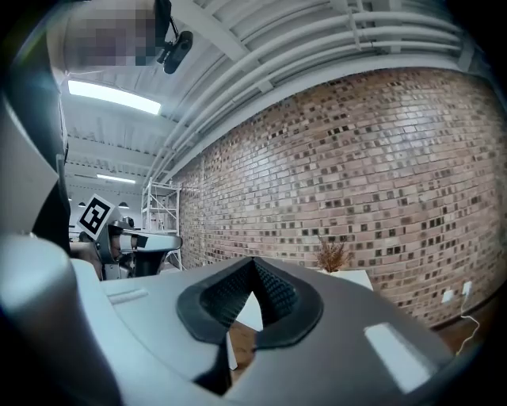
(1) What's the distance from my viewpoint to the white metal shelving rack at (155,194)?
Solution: approximately 210.5 cm
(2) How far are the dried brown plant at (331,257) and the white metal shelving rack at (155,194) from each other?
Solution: approximately 296.5 cm
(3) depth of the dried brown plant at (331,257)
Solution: approximately 53.6 cm
